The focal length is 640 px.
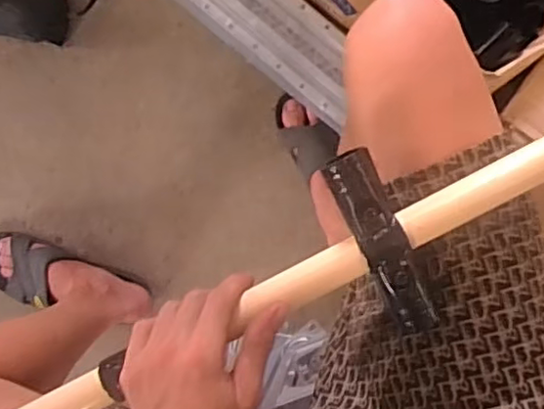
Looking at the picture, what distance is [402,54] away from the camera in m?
0.451

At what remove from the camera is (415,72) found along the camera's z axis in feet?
1.458

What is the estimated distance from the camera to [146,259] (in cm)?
96.4

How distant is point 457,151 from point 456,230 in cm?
5.5

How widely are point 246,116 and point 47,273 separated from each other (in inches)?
14.08

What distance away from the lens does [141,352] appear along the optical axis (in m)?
0.422

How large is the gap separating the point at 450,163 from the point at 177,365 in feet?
0.742

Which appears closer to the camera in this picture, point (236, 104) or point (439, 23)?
point (439, 23)

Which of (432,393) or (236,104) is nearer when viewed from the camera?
(432,393)

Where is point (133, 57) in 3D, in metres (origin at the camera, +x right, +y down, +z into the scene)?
(-0.194, -0.206, 0.980)

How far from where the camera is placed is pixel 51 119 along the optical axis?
3.330ft

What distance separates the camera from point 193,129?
38.46 inches

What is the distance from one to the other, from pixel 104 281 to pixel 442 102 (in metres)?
0.600

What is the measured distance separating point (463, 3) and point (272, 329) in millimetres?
466

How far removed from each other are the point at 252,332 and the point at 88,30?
2.298 ft

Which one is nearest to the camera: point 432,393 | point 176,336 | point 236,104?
point 176,336

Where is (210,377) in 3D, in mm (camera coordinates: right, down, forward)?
(-37, 107, 387)

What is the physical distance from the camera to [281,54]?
2.579 feet

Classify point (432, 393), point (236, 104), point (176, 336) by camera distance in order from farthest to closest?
point (236, 104) > point (432, 393) > point (176, 336)

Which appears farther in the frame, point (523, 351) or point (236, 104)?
point (236, 104)

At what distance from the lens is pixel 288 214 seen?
36.28 inches

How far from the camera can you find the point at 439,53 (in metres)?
0.447

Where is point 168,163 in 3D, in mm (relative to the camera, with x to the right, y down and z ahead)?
(-149, -56, 986)
